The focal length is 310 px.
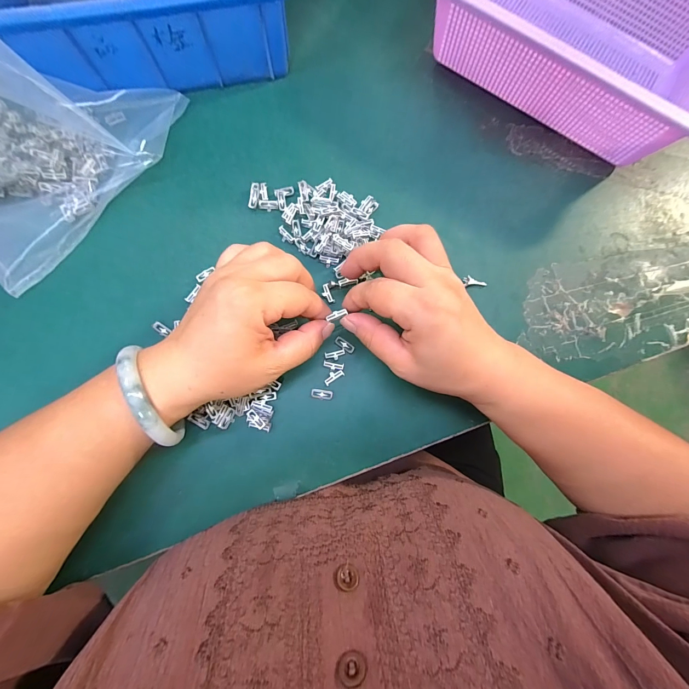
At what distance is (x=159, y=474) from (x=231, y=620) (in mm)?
119

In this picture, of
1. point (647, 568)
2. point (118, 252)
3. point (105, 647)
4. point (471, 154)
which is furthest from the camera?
point (471, 154)

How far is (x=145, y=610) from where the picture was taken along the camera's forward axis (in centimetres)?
17.6

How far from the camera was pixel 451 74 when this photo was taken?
30.4 centimetres

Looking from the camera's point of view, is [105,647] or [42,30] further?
[42,30]

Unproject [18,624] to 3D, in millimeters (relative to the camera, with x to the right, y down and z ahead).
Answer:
(-166, 143, 159)

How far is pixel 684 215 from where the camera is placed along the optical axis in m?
0.288

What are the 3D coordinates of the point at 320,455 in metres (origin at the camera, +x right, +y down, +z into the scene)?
(-0.018, 0.086, 0.240)

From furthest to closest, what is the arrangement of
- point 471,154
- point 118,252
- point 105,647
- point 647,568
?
point 471,154 > point 118,252 > point 647,568 > point 105,647

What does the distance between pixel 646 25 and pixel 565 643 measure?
1.677 ft

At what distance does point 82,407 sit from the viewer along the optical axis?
17.4 centimetres

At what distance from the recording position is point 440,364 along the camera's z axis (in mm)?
189

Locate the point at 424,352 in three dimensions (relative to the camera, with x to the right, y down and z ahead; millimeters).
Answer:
(48, 5, 189)

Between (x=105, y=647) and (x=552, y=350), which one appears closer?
(x=105, y=647)

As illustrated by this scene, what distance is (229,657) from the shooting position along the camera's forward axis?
145 millimetres

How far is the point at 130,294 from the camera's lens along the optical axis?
0.254 metres

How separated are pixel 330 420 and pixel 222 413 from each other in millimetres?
83

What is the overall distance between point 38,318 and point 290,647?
0.288 metres

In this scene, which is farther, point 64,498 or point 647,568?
point 647,568

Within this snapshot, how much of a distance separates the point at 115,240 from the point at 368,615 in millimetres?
323

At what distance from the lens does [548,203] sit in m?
0.287

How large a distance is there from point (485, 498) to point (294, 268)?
20.5cm

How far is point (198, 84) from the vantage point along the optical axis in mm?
282
